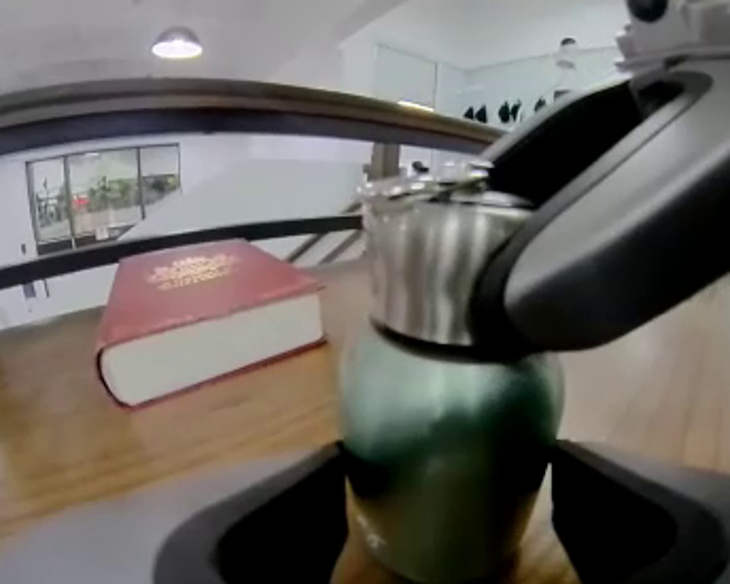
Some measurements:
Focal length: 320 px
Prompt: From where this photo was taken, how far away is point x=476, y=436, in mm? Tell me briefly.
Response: The distance between the lens and point x=476, y=436 is 79 mm.

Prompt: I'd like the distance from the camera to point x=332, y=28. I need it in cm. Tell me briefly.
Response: Point x=332, y=28 lies at roughly 251.1 cm from the camera.

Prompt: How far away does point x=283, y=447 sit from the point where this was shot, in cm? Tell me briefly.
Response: From the viewpoint of this photo, point x=283, y=447 is 17.0 cm away.

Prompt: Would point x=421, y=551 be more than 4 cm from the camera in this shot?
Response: Yes.

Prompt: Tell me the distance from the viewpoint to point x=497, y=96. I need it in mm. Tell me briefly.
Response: Seen from the camera, point x=497, y=96 lies at a depth of 3132 mm.

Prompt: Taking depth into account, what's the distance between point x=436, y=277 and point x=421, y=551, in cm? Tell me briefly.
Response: Straight-line distance, point x=436, y=277 to point x=421, y=551: 10.1 cm.

